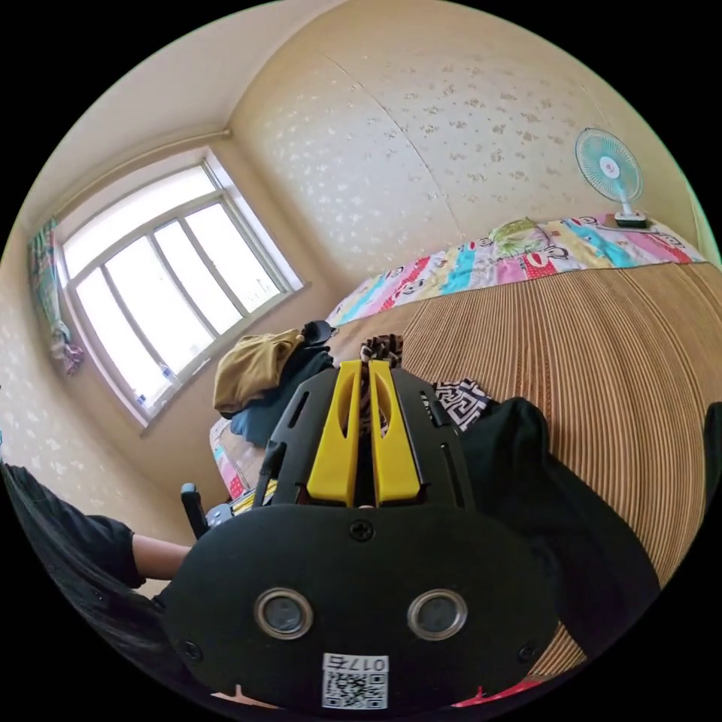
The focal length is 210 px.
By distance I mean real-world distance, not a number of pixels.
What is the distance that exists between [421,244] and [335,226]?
764mm

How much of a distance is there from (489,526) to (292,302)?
2.030 m

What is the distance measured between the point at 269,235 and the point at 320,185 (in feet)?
2.232

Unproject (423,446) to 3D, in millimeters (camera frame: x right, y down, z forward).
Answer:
(23, 28, 71)

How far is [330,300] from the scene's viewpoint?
6.707 ft

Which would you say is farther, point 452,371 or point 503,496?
point 452,371

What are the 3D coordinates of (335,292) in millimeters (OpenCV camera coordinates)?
(-253, -781, 2077)

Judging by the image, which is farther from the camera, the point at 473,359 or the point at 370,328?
the point at 370,328

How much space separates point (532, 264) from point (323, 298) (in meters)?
1.771

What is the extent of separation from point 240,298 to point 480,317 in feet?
6.415

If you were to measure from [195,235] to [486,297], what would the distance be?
92.81 inches

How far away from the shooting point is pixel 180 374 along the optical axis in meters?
1.348

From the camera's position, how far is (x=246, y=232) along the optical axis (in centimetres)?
169.8

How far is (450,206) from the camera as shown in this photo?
1.050 meters

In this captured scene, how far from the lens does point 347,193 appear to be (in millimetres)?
1301

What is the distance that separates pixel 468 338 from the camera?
499 millimetres

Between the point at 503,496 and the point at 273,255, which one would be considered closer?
the point at 503,496

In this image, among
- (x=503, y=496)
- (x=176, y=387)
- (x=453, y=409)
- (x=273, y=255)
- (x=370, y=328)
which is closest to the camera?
(x=503, y=496)

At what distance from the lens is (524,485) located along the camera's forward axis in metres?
0.195

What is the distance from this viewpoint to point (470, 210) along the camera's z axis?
3.285ft

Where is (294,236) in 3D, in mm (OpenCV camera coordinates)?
(-649, -1309, 1804)

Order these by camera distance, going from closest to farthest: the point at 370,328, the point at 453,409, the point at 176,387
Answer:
the point at 453,409 < the point at 370,328 < the point at 176,387

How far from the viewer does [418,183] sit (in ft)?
3.381
